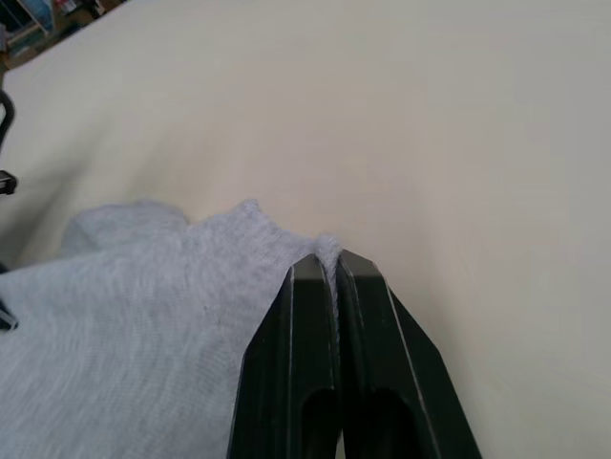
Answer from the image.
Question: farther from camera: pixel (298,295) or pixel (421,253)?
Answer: Pixel (421,253)

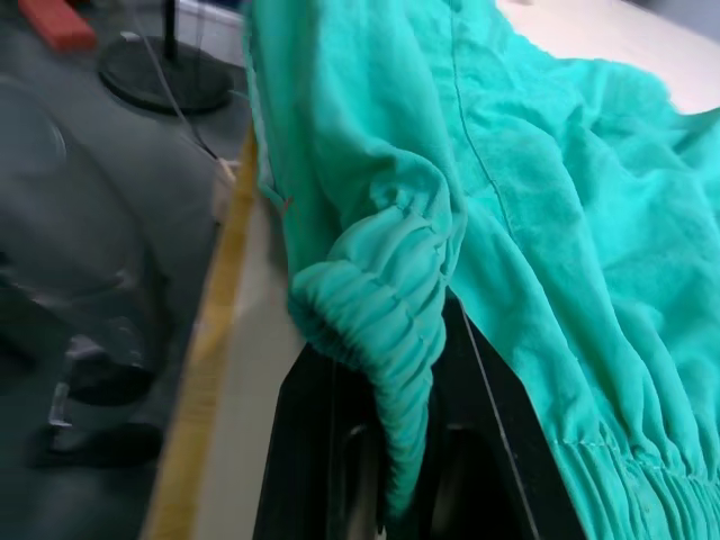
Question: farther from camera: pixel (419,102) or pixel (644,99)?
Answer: Pixel (644,99)

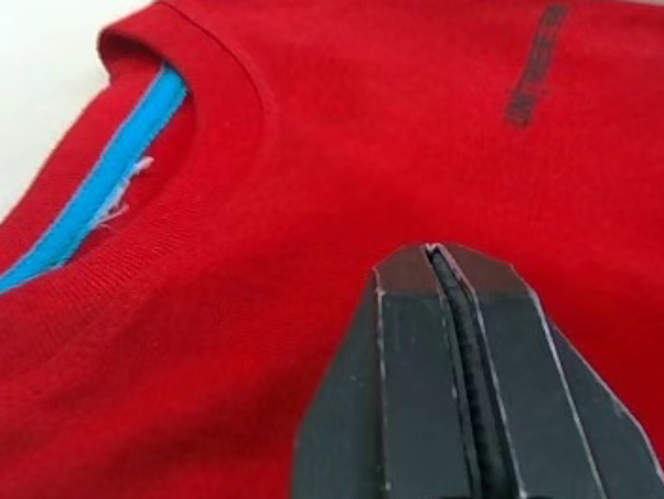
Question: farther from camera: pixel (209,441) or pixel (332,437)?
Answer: Pixel (209,441)

